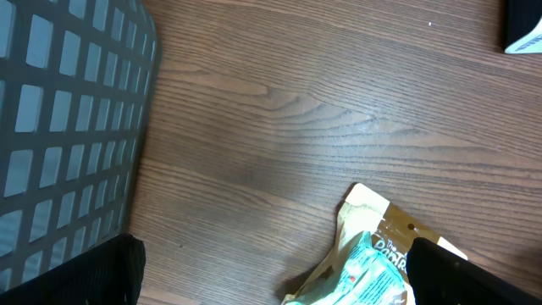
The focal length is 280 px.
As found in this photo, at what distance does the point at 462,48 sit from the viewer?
1.030 ft

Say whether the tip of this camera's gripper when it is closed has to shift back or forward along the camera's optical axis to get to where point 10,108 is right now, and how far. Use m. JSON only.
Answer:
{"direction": "forward", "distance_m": 0.043}

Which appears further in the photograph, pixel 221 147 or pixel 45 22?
pixel 221 147

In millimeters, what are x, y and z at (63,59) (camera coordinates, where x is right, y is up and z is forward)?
(-128, 57, 166)

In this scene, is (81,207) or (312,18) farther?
(312,18)

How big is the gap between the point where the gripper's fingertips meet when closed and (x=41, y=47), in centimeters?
16.3

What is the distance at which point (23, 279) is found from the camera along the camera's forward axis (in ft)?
0.567

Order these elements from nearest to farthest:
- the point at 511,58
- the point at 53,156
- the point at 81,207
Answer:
1. the point at 53,156
2. the point at 81,207
3. the point at 511,58

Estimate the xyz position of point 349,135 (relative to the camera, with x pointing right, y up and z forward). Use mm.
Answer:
(91, 20, 326)

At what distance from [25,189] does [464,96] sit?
0.410 metres

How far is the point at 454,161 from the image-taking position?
0.323 meters

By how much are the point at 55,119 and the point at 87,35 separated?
0.061 meters

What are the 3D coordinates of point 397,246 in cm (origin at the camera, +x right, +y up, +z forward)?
(13.8, -10.4, 30.3)

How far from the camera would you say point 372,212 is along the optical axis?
311 mm

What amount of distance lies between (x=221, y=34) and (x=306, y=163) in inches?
7.17

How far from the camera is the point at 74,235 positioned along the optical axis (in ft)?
0.730

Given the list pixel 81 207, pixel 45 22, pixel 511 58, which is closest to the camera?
pixel 45 22

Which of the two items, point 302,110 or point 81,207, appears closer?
point 81,207

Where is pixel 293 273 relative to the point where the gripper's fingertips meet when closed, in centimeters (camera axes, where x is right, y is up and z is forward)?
(2.7, -11.6, 24.6)

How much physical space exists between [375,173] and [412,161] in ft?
0.148

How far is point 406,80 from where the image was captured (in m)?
0.319

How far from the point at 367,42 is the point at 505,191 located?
241 millimetres

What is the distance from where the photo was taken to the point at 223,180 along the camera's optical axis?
0.336m

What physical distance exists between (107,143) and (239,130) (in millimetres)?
139

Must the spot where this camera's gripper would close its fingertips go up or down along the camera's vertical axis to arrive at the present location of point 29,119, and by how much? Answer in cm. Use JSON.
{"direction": "up", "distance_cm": 5.2}

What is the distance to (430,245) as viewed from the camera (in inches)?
3.37

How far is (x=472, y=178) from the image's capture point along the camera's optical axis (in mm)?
324
